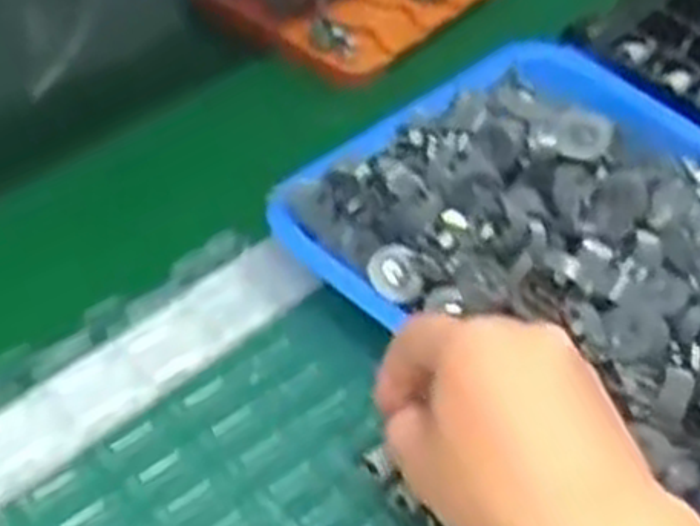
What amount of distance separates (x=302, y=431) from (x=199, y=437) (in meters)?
0.048

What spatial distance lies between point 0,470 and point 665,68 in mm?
502

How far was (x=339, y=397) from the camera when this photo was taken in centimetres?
53.3

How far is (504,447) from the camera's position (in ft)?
1.375

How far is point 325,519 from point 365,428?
0.056m

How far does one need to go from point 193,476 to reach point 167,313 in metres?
0.097

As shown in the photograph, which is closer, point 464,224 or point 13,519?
point 13,519

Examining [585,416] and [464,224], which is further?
[464,224]

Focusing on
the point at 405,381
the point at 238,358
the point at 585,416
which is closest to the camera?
the point at 585,416

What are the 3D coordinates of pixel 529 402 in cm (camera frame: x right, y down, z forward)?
(6.6, 5.3, 42.9)

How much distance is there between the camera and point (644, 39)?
764 mm

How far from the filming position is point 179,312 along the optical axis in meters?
0.555

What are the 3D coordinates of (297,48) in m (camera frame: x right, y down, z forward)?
(-0.035, -0.136, 0.747)

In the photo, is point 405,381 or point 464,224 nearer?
point 405,381

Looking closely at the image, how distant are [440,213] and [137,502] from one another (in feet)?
0.675

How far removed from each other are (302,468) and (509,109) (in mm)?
228

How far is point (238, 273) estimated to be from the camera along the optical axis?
0.578 metres

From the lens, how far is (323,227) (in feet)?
1.896

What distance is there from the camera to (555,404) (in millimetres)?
430

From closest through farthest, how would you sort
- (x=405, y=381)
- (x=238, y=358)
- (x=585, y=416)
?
(x=585, y=416) → (x=405, y=381) → (x=238, y=358)

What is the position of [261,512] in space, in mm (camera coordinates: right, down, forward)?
(-38, 108, 482)

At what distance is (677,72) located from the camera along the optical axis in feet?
2.494

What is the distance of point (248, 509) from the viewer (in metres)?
0.482
